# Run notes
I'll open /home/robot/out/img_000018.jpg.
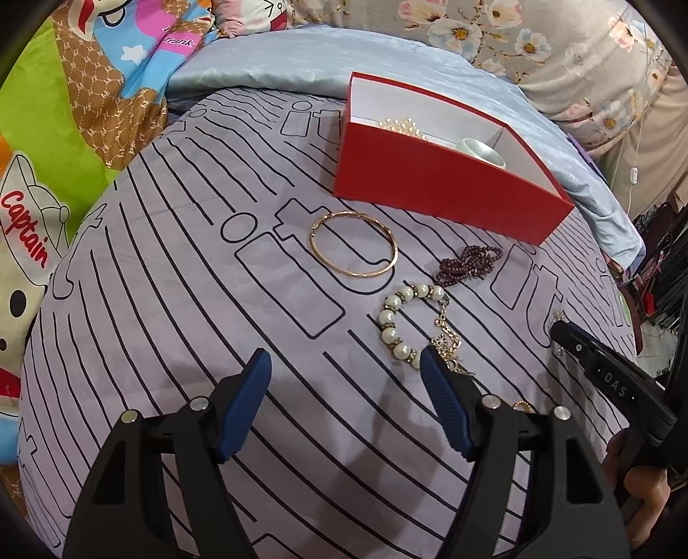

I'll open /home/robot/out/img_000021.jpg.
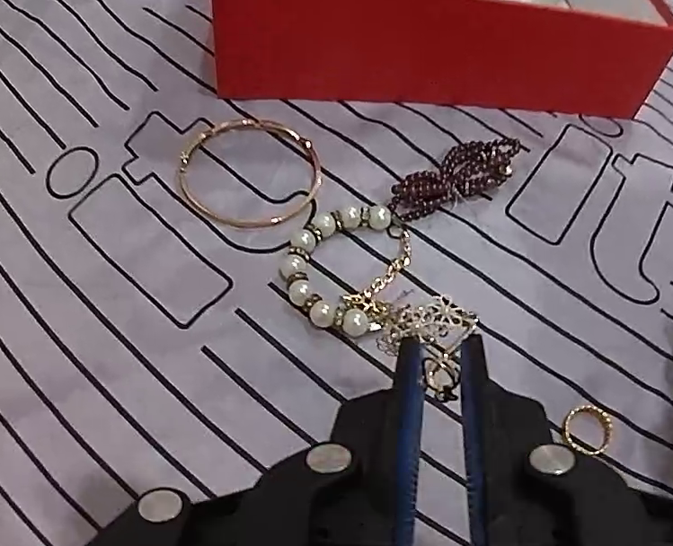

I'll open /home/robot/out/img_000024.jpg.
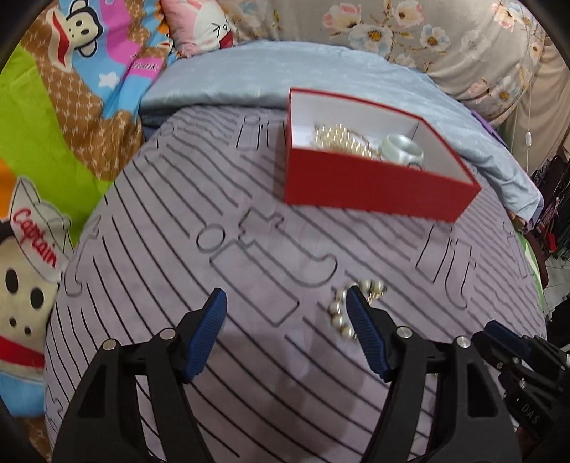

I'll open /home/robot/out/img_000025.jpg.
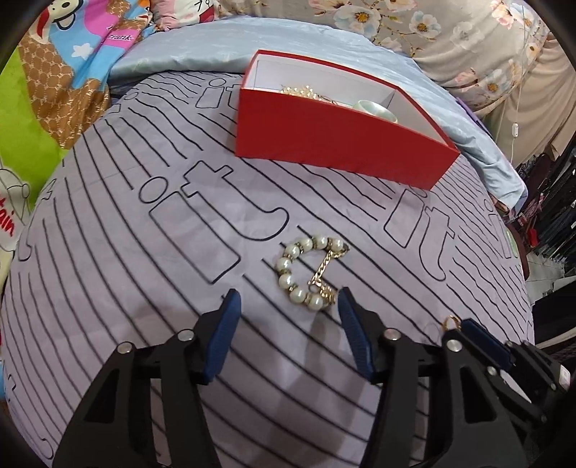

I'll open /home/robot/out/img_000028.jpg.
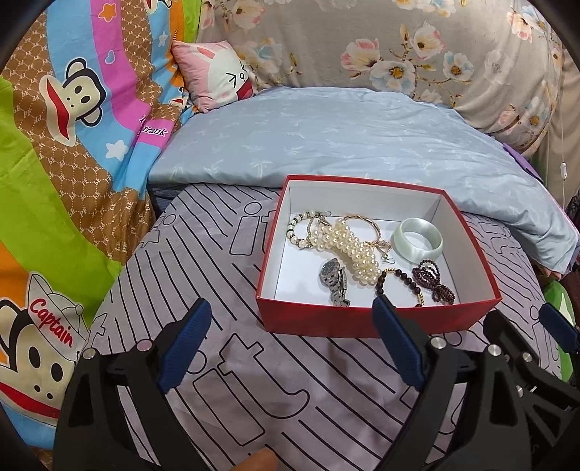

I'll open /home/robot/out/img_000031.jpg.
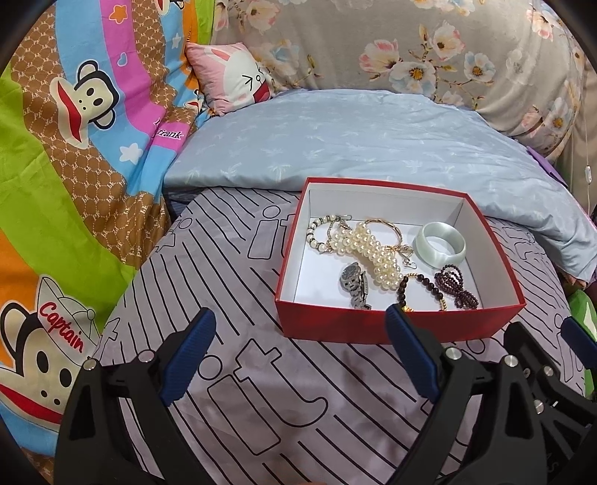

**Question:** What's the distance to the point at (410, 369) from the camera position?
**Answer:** 71 mm

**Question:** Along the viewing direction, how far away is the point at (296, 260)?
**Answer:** 236 mm

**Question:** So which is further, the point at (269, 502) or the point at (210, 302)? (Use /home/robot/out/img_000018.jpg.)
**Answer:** The point at (210, 302)

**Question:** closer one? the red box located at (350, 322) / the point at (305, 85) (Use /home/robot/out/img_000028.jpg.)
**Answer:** The red box located at (350, 322)

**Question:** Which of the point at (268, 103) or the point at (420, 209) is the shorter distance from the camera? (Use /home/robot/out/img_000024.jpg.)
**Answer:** The point at (420, 209)

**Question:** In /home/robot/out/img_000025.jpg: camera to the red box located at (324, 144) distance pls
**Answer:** 179 mm

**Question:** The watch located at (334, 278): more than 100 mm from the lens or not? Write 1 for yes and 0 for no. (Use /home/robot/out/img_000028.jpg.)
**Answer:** 1

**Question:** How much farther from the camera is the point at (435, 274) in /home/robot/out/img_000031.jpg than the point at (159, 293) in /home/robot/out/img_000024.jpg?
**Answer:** 87 mm

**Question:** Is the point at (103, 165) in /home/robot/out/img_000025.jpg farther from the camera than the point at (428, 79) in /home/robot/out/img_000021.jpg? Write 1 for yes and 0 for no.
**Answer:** 0

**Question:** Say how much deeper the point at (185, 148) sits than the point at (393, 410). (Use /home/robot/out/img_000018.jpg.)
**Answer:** 80 mm

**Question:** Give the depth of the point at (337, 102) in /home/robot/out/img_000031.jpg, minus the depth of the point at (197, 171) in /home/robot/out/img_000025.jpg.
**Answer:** 587 mm

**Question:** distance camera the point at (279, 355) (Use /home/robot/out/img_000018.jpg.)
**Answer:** 135 mm

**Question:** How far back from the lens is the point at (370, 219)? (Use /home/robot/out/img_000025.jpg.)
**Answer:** 183 mm

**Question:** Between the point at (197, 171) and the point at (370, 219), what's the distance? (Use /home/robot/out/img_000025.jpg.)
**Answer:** 154 mm

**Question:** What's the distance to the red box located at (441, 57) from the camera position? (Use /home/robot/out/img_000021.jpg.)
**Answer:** 234 mm

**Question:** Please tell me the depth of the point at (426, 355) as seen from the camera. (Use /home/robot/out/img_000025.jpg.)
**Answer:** 63 mm

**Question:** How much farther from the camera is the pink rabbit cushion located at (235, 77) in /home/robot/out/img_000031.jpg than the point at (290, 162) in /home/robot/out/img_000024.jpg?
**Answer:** 517 mm

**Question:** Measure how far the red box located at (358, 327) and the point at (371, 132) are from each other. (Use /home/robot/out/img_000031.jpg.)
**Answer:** 493 mm

